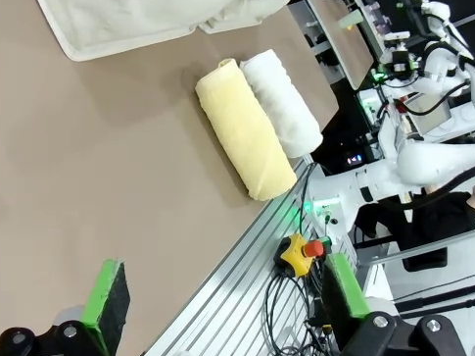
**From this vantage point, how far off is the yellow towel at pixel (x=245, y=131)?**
Looks like 20.3 in.

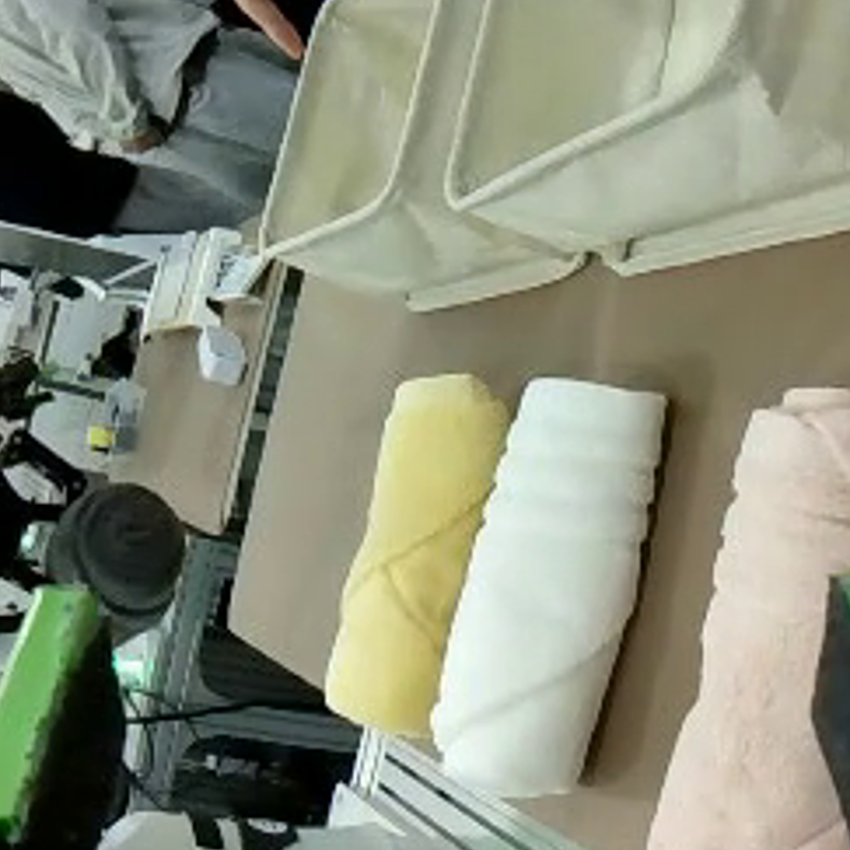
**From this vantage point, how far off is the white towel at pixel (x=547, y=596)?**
Looks like 23.7 in.

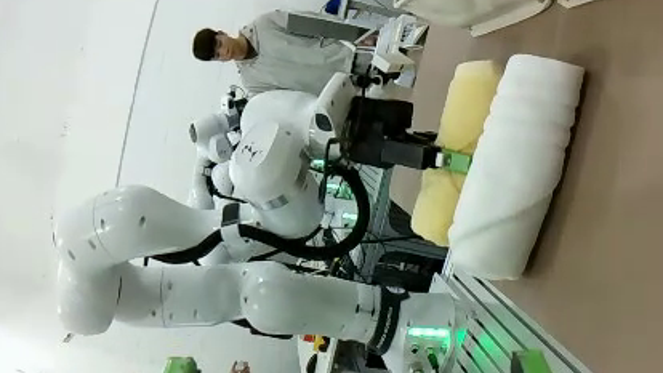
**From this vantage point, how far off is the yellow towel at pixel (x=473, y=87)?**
Looks like 26.1 in.

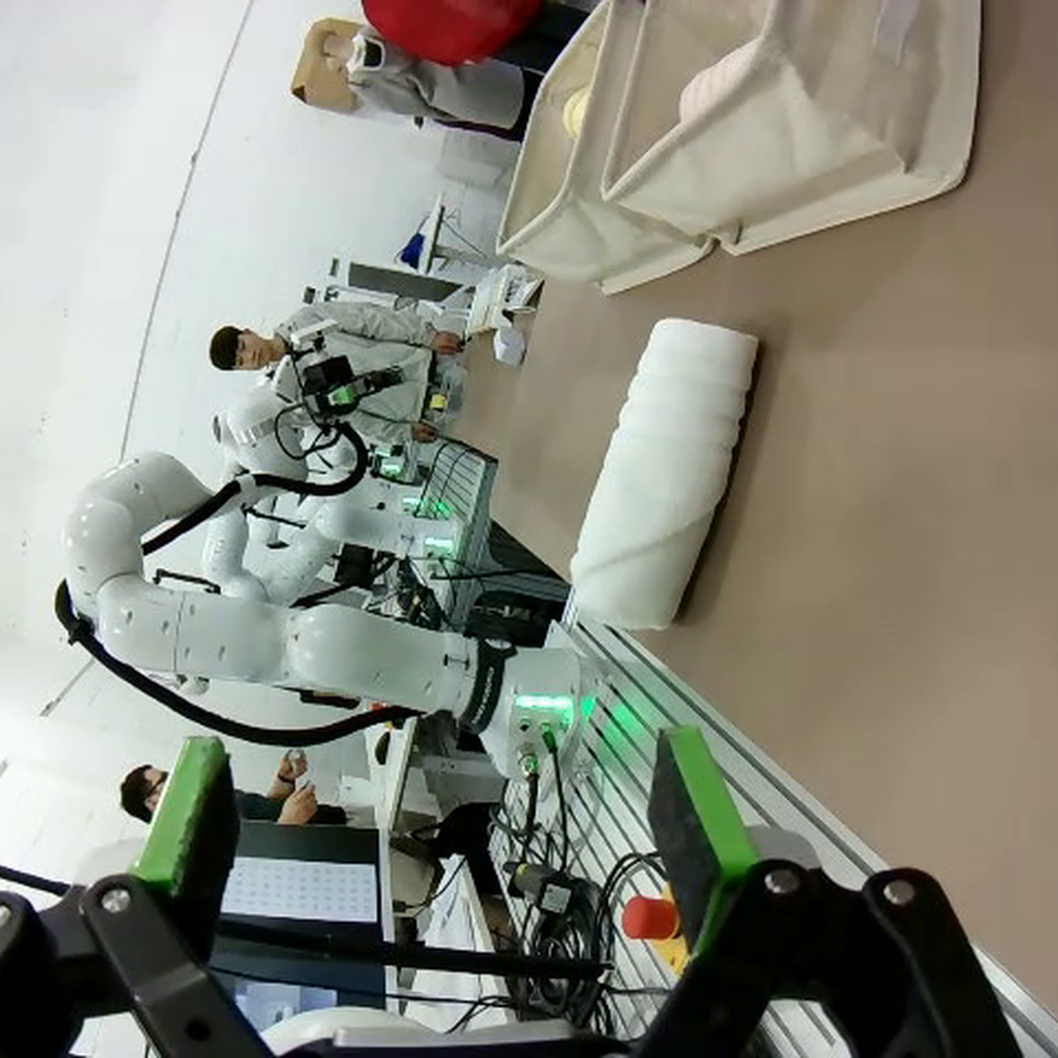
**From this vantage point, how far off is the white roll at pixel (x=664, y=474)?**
Looks like 20.0 in.

